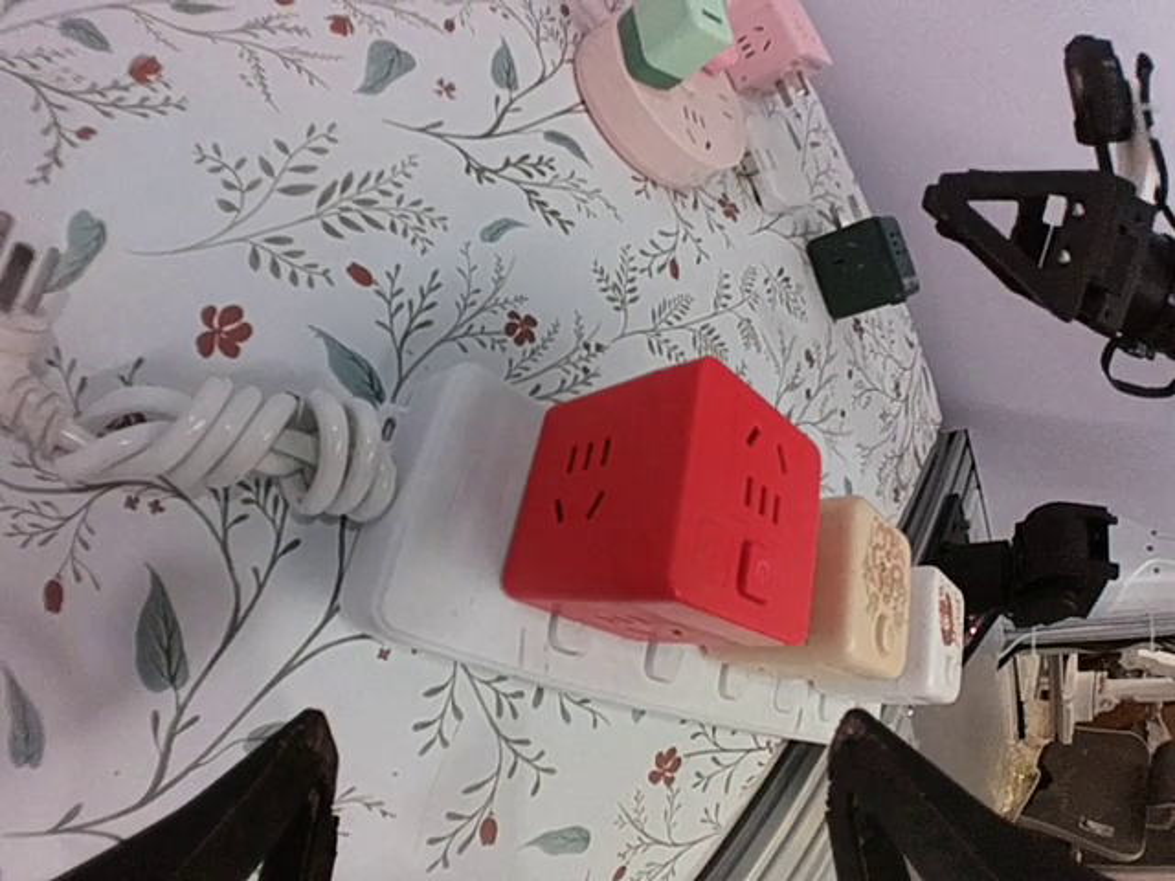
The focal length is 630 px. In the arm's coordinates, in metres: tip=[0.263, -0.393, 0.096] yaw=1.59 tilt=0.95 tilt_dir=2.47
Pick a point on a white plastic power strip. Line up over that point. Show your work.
White plastic power strip: at (423, 586)
Spot straight below the gripper: (361, 676)
Offset right in the picture ~ 0.004 m
Offset up in the picture ~ 0.028 m
Picture right, in the arm's axes = (cos(yaw), sin(yaw)) = (cos(1.59), sin(1.59)) = (-0.019, 1.000)
Picture up, in the arm's axes = (-sin(yaw), cos(yaw)) = (-1.000, -0.019)
Move = offset right * picture right + offset up * picture up = 0.004 * (-0.019, 1.000) + 0.028 * (-1.000, -0.019) = (-0.028, 0.003) m
Goal = tip + move = (0.263, -0.393) + (-0.028, 0.003) = (0.235, -0.390) m
Length of the move = sqrt((-0.028)**2 + 0.003**2) = 0.028 m
Lined up before the move (within 0.02 m)? 0.028 >= 0.02, so no
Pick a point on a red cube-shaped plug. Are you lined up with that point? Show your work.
Red cube-shaped plug: at (667, 527)
Spot straight below the gripper: (361, 676)
Offset right in the picture ~ 0.030 m
Offset up in the picture ~ 0.040 m
Picture right, in the arm's axes = (cos(yaw), sin(yaw)) = (cos(1.59), sin(1.59)) = (-0.019, 1.000)
Picture up, in the arm's axes = (-sin(yaw), cos(yaw)) = (-1.000, -0.019)
Move = offset right * picture right + offset up * picture up = 0.030 * (-0.019, 1.000) + 0.040 * (-1.000, -0.019) = (-0.041, 0.029) m
Goal = tip + move = (0.263, -0.393) + (-0.041, 0.029) = (0.222, -0.364) m
Length of the move = sqrt((-0.041)**2 + 0.029**2) = 0.050 m
Lined up (within 0.02 m)? 0.050 >= 0.02, so no
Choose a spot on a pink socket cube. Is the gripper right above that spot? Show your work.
Pink socket cube: at (777, 41)
Spot straight below the gripper: (361, 676)
Offset right in the picture ~ 0.205 m
Offset up in the picture ~ 0.359 m
Picture right, in the arm's axes = (cos(yaw), sin(yaw)) = (cos(1.59), sin(1.59)) = (-0.019, 1.000)
Picture up, in the arm's axes = (-sin(yaw), cos(yaw)) = (-1.000, -0.019)
Move = offset right * picture right + offset up * picture up = 0.205 * (-0.019, 1.000) + 0.359 * (-1.000, -0.019) = (-0.363, 0.198) m
Goal = tip + move = (0.263, -0.393) + (-0.363, 0.198) = (-0.100, -0.195) m
Length of the move = sqrt((-0.363)**2 + 0.198**2) = 0.413 m
Lined up (within 0.02 m)? 0.413 >= 0.02, so no
